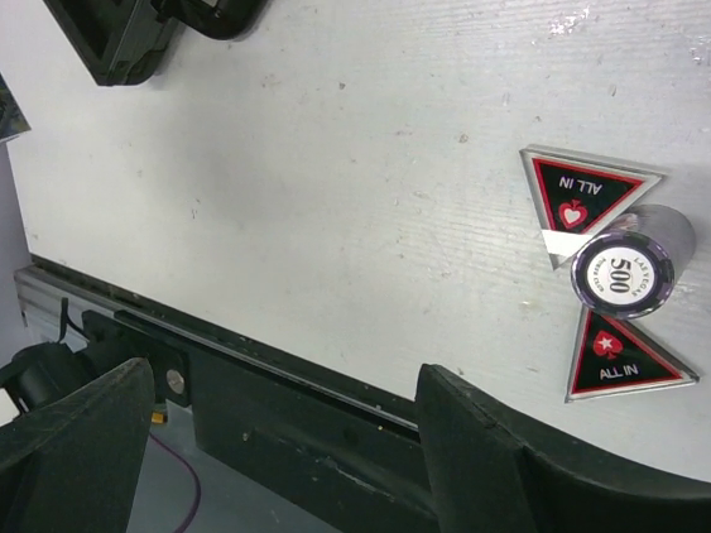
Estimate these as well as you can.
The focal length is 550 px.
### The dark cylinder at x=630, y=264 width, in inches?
Approx. 1.5 inches

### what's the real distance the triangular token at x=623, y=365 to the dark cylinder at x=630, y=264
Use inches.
Approx. 3.8 inches

